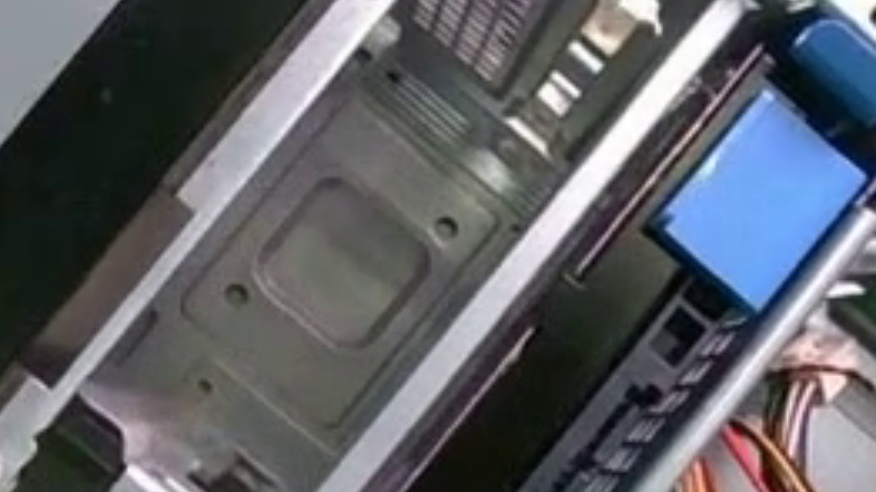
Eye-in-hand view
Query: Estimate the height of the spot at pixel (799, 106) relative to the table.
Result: It's 15.1 cm up.
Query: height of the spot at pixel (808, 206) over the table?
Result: It's 15.4 cm up.
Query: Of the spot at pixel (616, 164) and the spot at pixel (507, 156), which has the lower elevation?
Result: The spot at pixel (507, 156) is lower.
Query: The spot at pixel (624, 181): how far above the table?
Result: Its height is 15.1 cm.
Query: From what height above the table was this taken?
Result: It's 34.8 cm up.
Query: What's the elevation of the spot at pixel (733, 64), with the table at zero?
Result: Its height is 15.1 cm.
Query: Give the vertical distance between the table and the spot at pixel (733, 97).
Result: It's 15.1 cm up.
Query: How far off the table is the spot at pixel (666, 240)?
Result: It's 15.5 cm up.
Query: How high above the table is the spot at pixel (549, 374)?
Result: It's 15.1 cm up.
